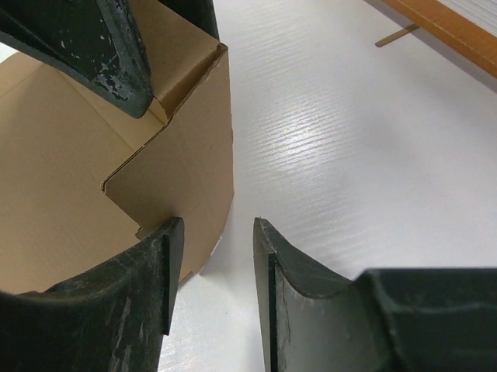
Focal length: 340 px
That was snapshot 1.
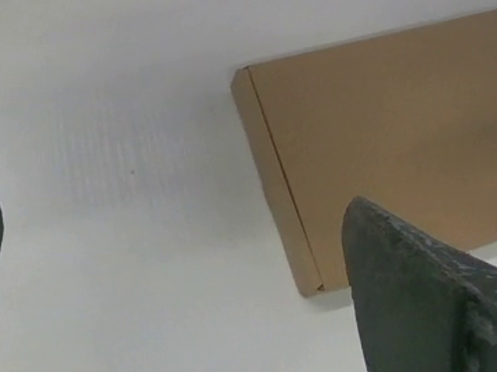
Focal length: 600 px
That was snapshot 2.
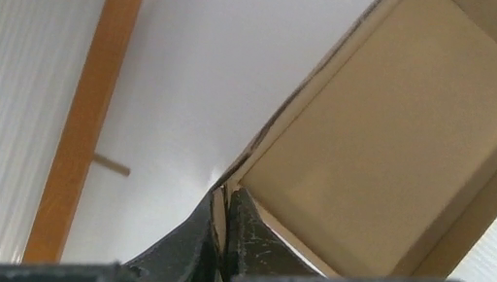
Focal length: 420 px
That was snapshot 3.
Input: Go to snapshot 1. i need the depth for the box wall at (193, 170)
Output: 5.4 inches
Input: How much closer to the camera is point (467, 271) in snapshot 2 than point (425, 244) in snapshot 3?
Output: 6.9 inches
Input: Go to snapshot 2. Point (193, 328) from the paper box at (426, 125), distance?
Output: 6.9 inches
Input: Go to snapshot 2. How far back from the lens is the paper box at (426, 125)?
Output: 13.9 inches
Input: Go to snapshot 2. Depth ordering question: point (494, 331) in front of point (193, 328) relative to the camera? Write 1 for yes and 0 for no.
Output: 1
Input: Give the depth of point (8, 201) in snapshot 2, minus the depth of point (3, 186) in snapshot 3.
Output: 2.4 inches
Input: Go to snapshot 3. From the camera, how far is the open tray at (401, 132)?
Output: 10.8 inches
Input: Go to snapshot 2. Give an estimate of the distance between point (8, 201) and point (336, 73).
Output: 7.9 inches
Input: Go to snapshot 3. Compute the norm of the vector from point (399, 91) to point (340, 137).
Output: 2.0 inches
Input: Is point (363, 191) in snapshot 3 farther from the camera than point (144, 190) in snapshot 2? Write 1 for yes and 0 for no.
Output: 0
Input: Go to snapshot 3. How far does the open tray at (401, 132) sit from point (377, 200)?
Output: 1.8 inches
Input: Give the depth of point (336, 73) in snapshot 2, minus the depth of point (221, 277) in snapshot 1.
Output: 5.6 inches
